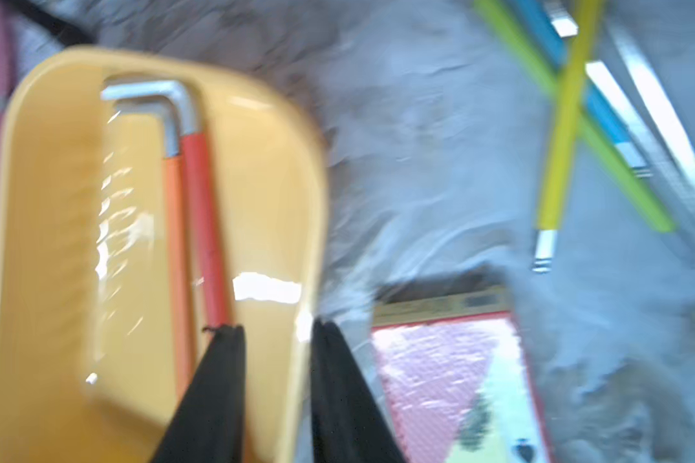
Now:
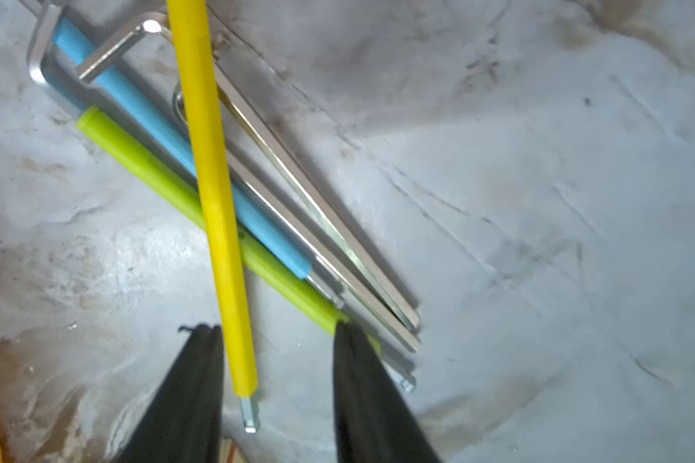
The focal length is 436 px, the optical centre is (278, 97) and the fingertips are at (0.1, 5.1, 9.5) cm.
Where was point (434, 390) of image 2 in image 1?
out of view
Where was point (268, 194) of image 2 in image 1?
[603, 75]
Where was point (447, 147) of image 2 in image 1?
out of view
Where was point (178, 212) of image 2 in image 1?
[530, 77]
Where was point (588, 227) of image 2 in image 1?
out of view
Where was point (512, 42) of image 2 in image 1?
out of view
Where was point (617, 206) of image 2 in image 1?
out of view
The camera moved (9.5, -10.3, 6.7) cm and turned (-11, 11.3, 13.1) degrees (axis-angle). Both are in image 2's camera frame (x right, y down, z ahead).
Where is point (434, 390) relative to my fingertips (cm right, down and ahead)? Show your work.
Same point in image 1: out of view, so can't triangulate
Depth ≈ 15.7 cm
Right of the camera ≈ 5.6 cm
Down from the camera ≈ 9.9 cm
Offset = (right, down, depth) - fingertips = (5.6, 9.9, 15.7) - (0.1, 5.1, 9.5) = (5.5, 4.8, 6.2) cm
Between the fingers? no
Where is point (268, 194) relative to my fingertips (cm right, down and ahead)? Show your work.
Same point in image 1: (603, 75)
Lens distortion: small
Without the rotation = (603, 75) rotated by (11, -11.3, -13.1) degrees = (475, -62)
Disparity in y = -62 - 194 = -256 px
Pixels from centre = -62 - 97 = -159 px
Depth = (focal length * move down - pixels from centre * move ahead) / disparity = (436 * (-10.3) - (-159) * 6.7) / (-256) = (-4490.8 - (-1065.3)) / (-256) = -3425.5 / (-256) = 13.4 cm
Right of the camera ≈ -0.3 cm
Down from the camera ≈ 2.8 cm
Offset = (right, down, depth) - fingertips = (-0.3, 2.8, 13.4) - (0.1, 5.1, 9.5) = (-0.4, -2.3, 3.9) cm
Between the fingers? no
